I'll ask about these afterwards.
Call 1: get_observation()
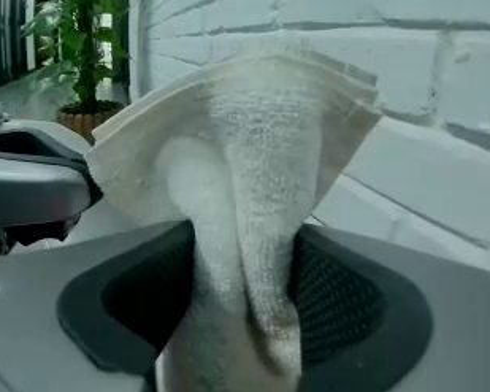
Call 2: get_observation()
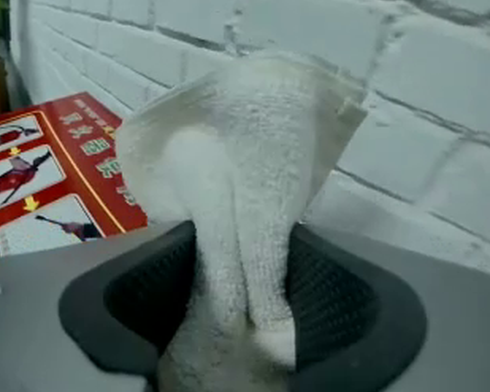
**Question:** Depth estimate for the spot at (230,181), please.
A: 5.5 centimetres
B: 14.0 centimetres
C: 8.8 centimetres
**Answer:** C

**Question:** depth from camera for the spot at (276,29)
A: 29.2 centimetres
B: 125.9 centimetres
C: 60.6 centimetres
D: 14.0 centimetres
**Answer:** D

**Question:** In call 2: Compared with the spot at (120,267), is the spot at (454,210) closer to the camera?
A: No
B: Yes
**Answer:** A

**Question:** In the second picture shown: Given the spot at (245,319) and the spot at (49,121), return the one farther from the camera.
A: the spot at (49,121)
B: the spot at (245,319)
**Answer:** A

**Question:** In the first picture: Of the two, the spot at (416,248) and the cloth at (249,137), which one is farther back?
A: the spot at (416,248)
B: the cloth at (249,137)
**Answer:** A

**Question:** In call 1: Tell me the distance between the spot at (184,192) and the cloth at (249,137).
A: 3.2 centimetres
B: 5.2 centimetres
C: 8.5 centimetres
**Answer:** A

